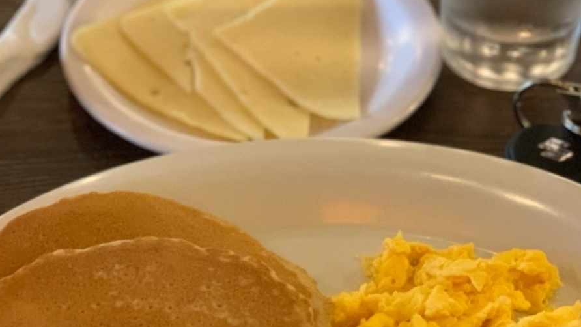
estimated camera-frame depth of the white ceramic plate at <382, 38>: 65 cm.
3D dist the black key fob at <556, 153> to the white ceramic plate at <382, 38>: 10 cm.
